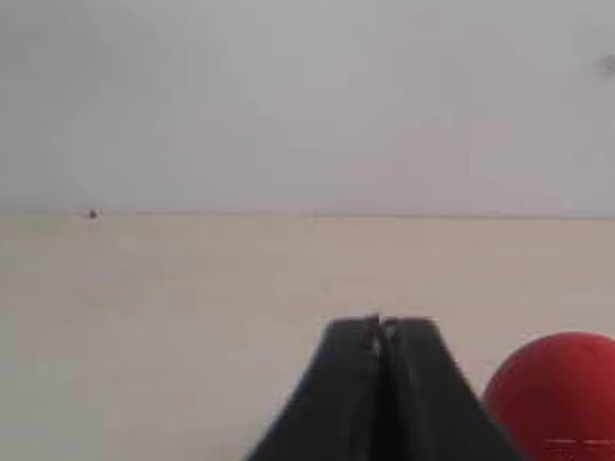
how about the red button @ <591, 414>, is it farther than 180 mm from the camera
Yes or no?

Yes.

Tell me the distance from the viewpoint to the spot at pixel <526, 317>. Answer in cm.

58.4

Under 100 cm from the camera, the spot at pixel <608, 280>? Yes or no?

Yes.

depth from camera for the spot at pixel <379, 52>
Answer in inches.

25.9

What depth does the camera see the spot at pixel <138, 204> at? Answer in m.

0.740

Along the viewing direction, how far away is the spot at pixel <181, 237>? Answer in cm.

70.3

